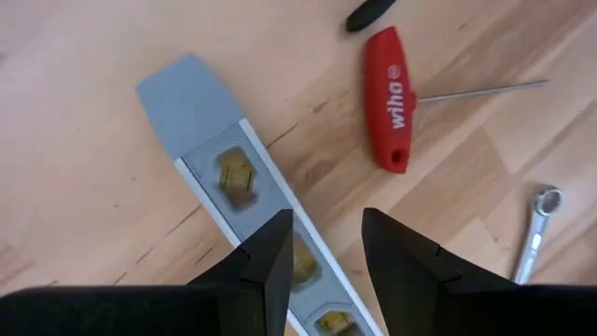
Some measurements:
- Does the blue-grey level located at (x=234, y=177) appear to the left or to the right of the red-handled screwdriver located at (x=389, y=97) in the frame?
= left
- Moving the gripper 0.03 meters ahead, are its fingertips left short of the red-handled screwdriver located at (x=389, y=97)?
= Yep
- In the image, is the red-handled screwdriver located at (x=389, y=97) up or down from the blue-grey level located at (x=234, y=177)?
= up
